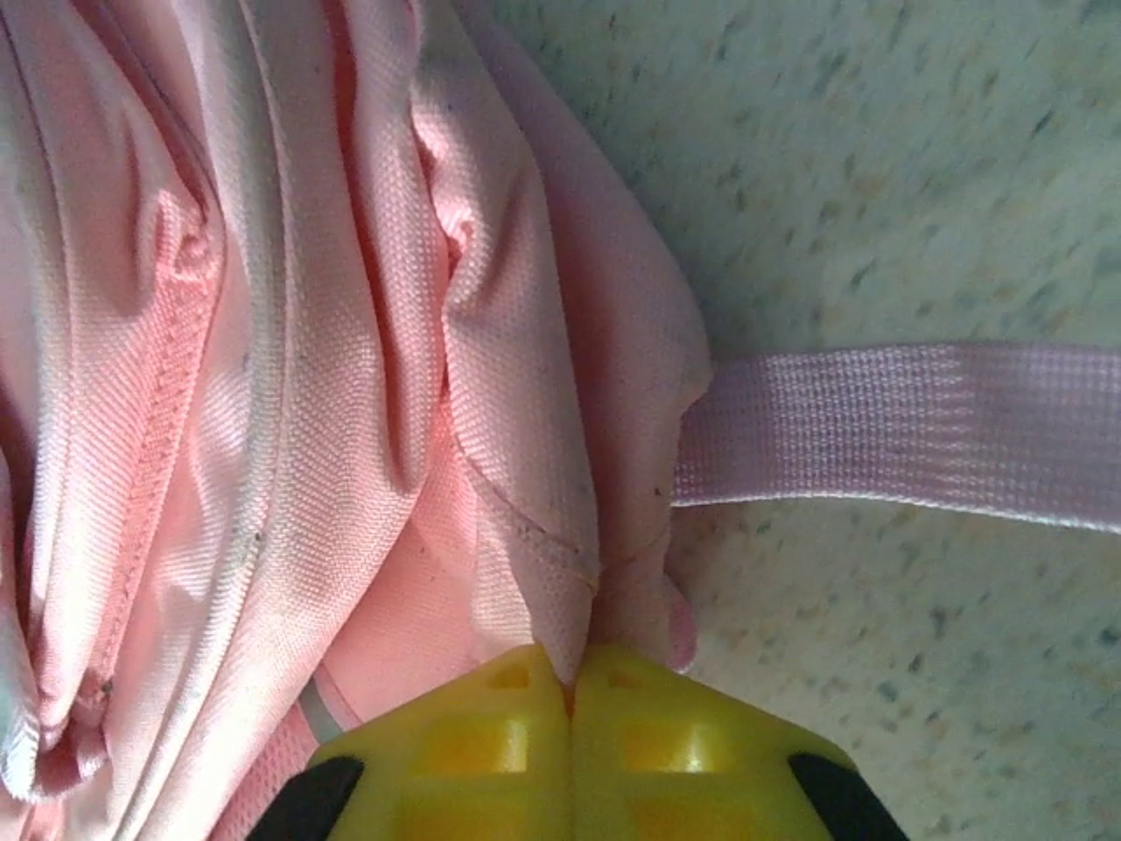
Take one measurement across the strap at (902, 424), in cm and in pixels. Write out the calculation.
Physical size ≈ 2.5 cm
Edges: (898, 500), (908, 346)
Size in pixels = √((908 − 898)² + (500 − 346)²) = 154 px
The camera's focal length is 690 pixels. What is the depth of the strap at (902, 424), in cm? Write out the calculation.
Distance from the camera = focal length × physical size / size in pixels = 690 × 2.5 / 154 = 11.2 cm
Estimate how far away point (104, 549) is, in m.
0.133
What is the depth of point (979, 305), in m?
0.104
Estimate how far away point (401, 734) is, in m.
0.067
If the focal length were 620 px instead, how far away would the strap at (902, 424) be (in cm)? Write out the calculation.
Distance from the camera = focal length × physical size / size in pixels = 620 × 2.5 / 154 = 10.1 cm
